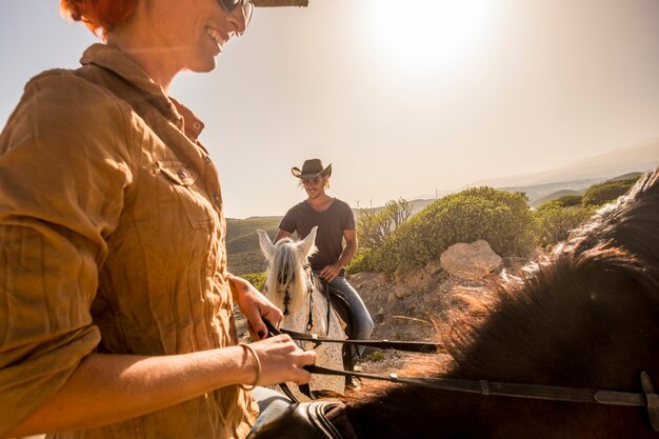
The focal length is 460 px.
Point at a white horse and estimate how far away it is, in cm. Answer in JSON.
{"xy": [303, 303], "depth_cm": 274.0}
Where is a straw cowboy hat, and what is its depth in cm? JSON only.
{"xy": [312, 170], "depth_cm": 379.7}
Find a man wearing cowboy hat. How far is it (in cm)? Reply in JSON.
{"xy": [327, 239], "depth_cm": 362.7}
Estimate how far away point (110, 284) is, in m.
1.125
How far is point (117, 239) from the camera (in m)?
1.109
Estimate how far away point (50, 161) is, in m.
1.017
